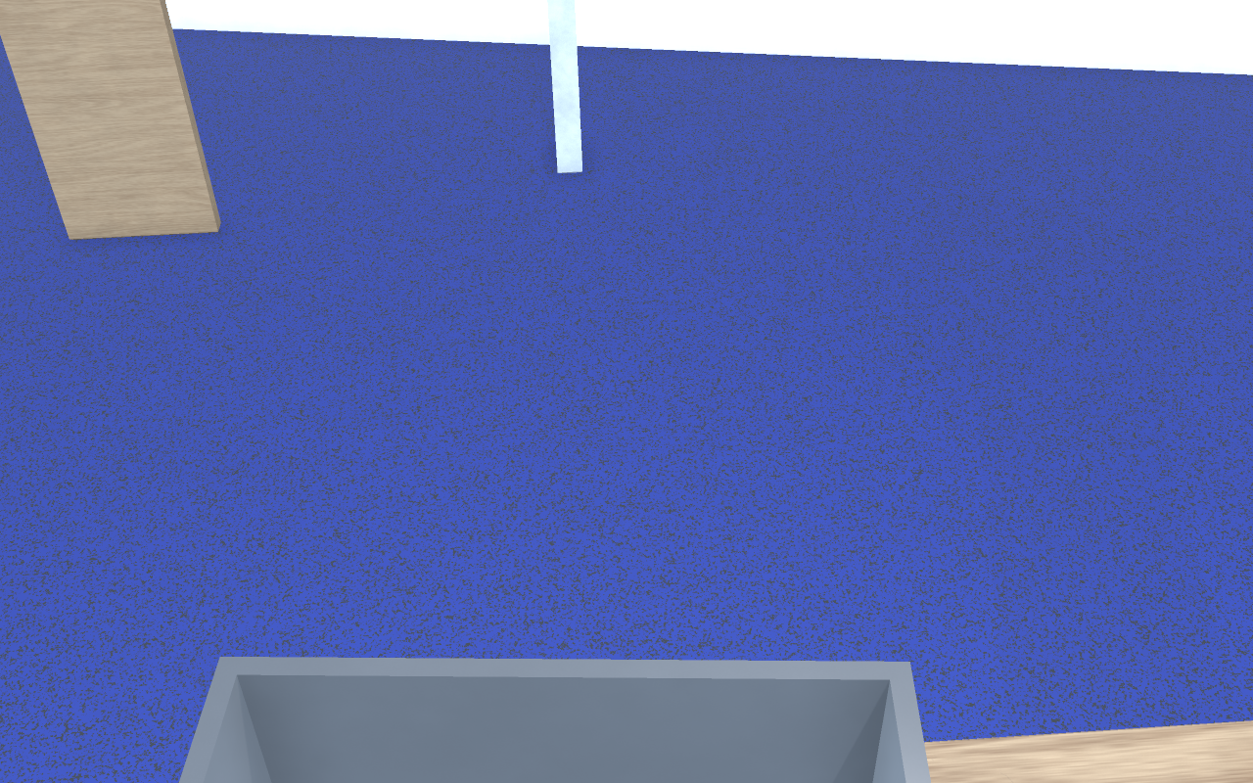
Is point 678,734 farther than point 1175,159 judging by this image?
No

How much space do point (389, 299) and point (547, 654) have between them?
2.811 ft

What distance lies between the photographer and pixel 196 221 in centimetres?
251.2

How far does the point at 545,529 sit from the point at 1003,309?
3.011ft

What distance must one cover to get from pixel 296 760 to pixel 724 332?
5.570 ft

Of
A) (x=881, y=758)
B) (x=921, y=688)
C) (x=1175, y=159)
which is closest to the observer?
(x=881, y=758)

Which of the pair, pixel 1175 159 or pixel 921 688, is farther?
pixel 1175 159

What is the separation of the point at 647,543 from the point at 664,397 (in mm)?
321

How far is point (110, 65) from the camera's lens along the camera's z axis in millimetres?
2304

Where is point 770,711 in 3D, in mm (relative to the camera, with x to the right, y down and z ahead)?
(63, 140, 585)

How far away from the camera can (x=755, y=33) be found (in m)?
3.043

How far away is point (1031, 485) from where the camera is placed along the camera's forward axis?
6.439ft

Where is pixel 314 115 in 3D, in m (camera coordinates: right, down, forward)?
(-0.671, -0.593, 2.883)

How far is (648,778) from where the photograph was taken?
619 mm

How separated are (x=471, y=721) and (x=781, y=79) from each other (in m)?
2.552

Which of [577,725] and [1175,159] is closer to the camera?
[577,725]

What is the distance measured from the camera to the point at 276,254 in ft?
8.107

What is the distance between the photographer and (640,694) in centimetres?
58.0

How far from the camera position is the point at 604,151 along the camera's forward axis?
274.2 centimetres

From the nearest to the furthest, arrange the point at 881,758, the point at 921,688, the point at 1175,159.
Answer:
the point at 881,758 → the point at 921,688 → the point at 1175,159

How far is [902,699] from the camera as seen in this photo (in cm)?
56.1

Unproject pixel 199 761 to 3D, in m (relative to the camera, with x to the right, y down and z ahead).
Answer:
(-0.174, 0.151, 0.544)

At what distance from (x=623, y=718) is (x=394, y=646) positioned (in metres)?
1.217
